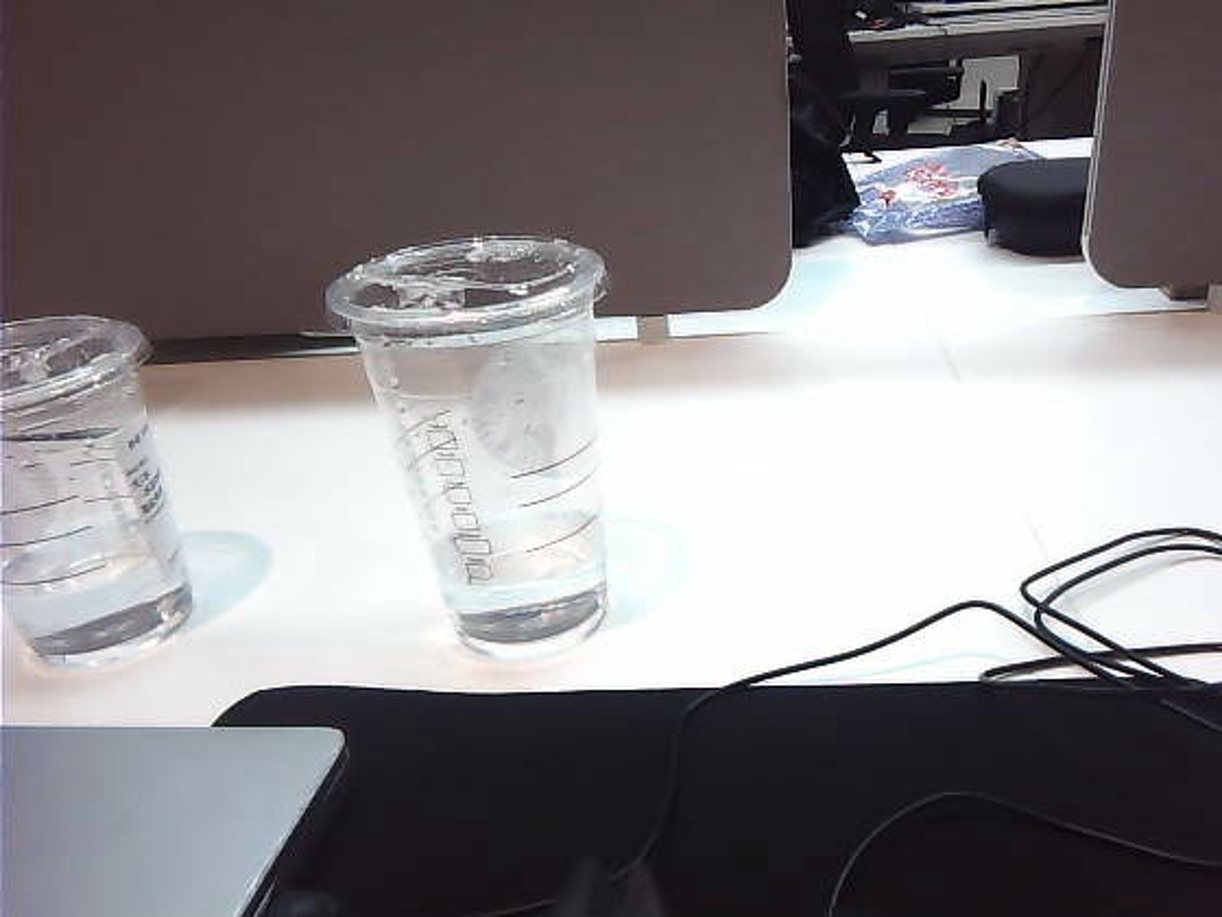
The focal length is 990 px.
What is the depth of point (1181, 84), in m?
0.631
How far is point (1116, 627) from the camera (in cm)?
39.2
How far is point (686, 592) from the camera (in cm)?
43.4
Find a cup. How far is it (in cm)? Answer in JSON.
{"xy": [472, 328], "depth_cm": 31.9}
